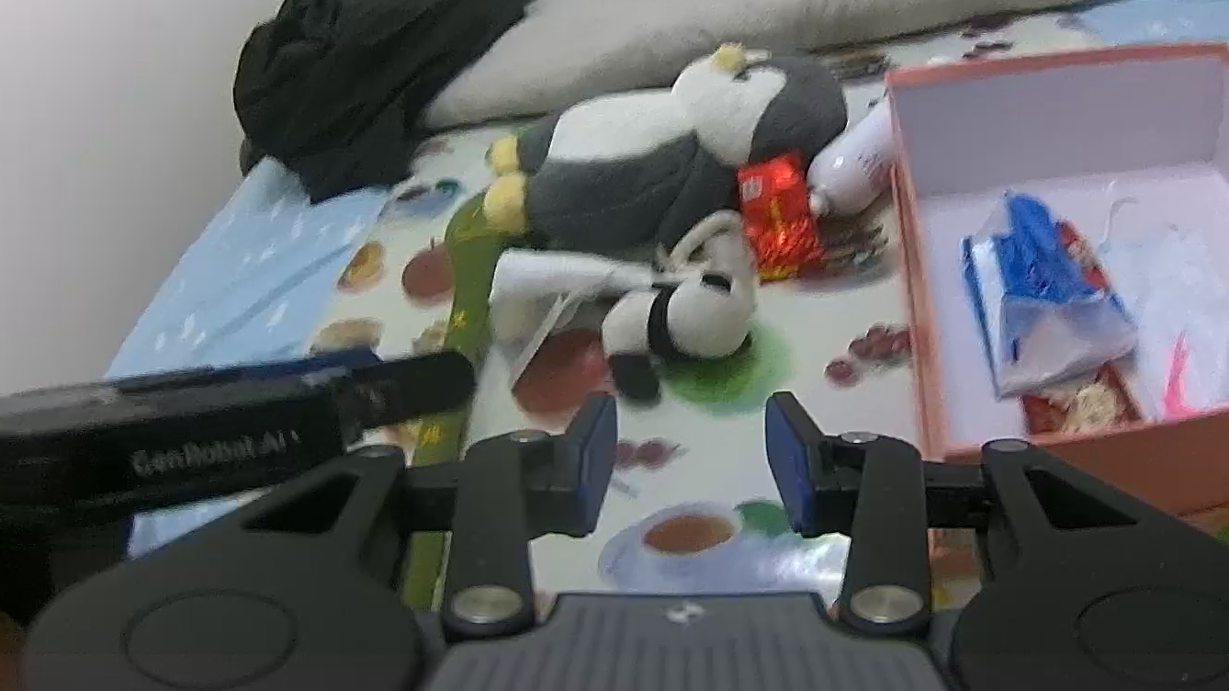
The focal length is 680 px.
If you set the plush penguin at <614, 172> next to the shiny red packet at <782, 230> on a table, which would be smaller? Answer: The shiny red packet.
The location of the shiny red packet at <782, 230>: how do I move the plush penguin at <614, 172> there, using the camera's left/right, up/down and forward/back? Answer: Right: 13.3 cm, down: 4.6 cm, back: 0.4 cm.
